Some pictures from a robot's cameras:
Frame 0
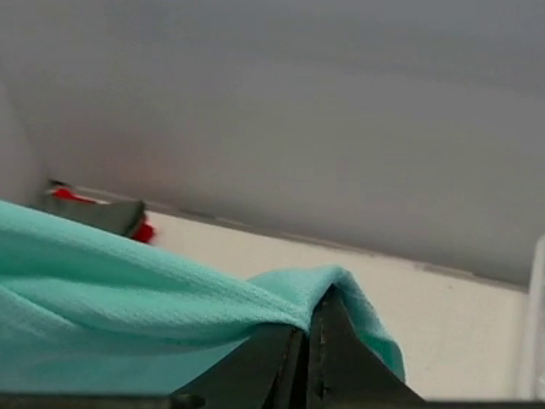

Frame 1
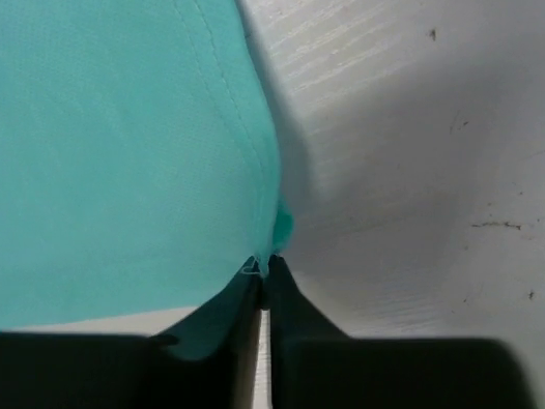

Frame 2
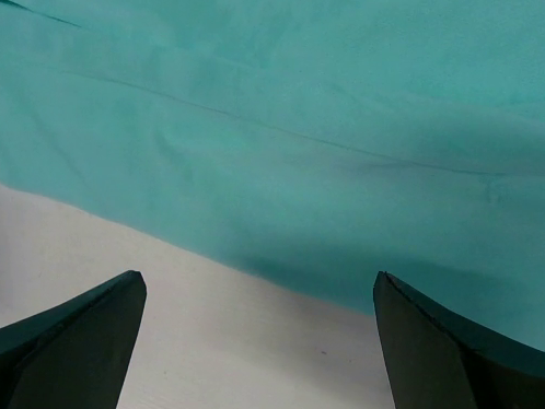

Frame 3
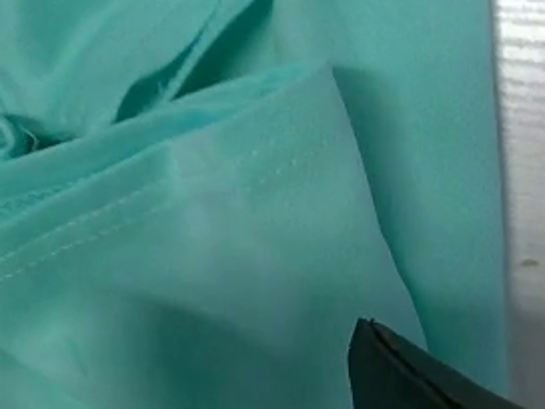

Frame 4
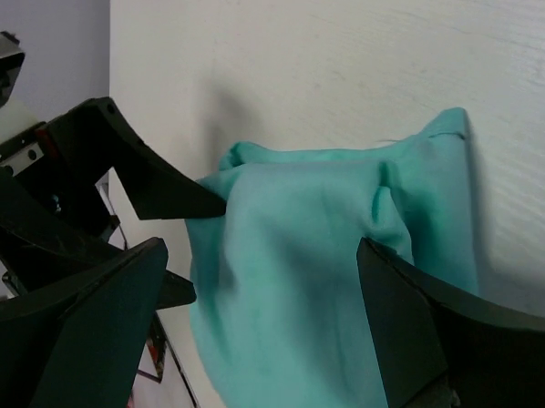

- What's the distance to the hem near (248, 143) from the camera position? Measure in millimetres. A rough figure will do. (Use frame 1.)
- It's roughly 130 mm from the lens.
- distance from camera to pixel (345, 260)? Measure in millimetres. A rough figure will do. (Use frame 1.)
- About 152 mm from the camera.
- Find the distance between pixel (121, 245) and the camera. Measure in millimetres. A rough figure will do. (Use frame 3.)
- 186 mm.
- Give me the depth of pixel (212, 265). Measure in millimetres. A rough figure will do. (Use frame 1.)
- Maybe 165 mm.
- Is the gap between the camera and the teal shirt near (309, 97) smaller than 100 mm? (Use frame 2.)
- nope
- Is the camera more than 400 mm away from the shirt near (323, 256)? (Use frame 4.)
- nope
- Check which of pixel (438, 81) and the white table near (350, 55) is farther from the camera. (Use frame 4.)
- The white table near (350, 55) is further.
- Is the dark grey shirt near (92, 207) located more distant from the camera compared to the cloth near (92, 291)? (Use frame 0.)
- yep
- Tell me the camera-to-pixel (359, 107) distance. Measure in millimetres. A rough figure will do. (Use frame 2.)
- It's about 191 mm away.
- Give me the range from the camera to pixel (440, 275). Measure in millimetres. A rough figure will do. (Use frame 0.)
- About 871 mm from the camera.
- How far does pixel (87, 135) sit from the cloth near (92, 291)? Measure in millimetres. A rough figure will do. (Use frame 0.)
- They're about 971 mm apart.
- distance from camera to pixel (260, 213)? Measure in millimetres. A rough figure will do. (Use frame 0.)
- Maybe 1007 mm.
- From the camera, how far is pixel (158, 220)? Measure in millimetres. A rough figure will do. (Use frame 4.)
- The depth is 482 mm.
